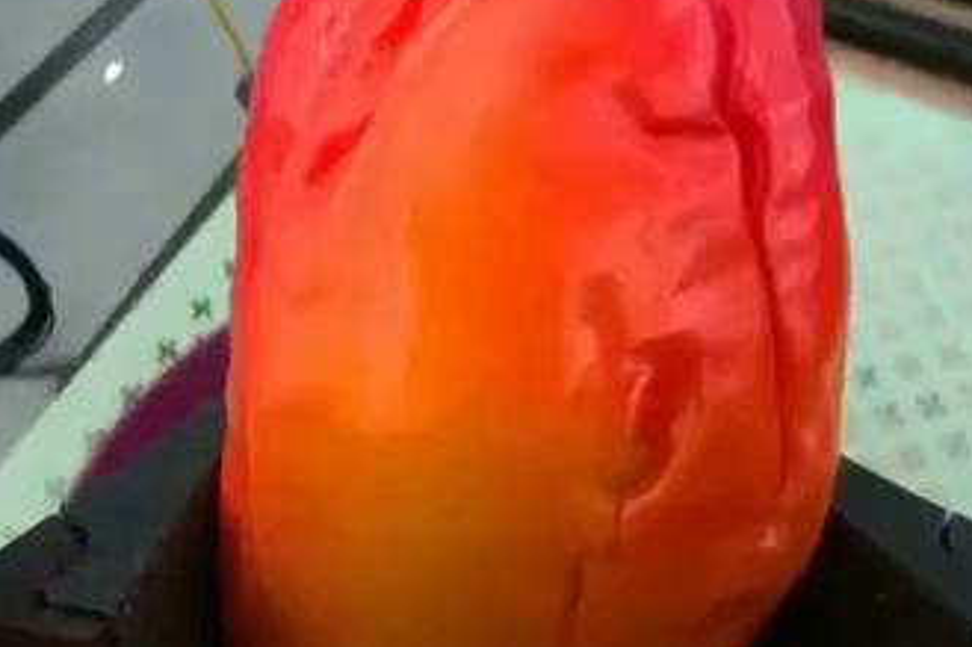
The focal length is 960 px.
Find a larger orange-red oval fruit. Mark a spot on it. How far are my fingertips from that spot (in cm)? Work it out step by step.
Where the fingertips would meet: pixel (471, 428), depth ≈ 11.0 cm
Larger orange-red oval fruit: pixel (542, 296), depth ≈ 6.6 cm
Forward = object depth - fingertip depth = 6.6 - 11.0 = -4.4 cm
Right of the fingertips ≈ 0.1 cm
Down from the fingertips ≈ -1.7 cm
Total distance = sqrt(forward^2 + right^2 + down^2) = sqrt((-4.4)^2 + 0.1^2 + (-1.7)^2) = 4.7 cm
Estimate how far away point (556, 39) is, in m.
0.07
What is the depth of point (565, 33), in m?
0.07
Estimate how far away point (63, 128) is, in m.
1.64
